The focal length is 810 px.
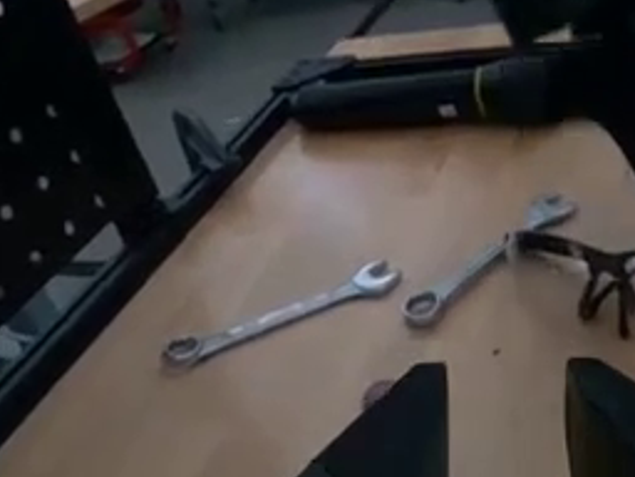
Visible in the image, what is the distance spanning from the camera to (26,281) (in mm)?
491

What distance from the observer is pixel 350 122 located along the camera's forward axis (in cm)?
66.2

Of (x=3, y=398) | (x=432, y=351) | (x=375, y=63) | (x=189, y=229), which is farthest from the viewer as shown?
(x=375, y=63)

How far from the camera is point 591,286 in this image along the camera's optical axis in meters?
0.412

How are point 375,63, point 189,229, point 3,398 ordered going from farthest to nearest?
point 375,63
point 189,229
point 3,398

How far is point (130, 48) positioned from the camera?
346.1 cm

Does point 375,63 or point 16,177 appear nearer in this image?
point 16,177

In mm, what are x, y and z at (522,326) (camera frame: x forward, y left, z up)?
(408, -107, -46)

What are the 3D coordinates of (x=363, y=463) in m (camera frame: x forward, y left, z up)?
(0.073, -0.004, -0.021)

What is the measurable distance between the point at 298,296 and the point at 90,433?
136 millimetres

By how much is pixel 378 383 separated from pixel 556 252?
13.3cm

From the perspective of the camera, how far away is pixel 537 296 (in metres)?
0.424

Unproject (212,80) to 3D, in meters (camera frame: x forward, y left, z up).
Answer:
(3.158, 0.388, 0.598)

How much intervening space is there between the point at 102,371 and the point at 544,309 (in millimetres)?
253

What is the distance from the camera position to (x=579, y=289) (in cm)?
42.0

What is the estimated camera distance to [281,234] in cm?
55.5

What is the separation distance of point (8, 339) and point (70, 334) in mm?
33

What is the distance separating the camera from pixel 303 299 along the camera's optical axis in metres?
0.481

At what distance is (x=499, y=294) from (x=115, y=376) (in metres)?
0.221

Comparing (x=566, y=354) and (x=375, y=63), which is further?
(x=375, y=63)

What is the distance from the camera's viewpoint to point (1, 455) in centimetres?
43.9

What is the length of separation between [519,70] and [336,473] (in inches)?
21.60

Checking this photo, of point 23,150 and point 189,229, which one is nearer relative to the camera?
point 23,150
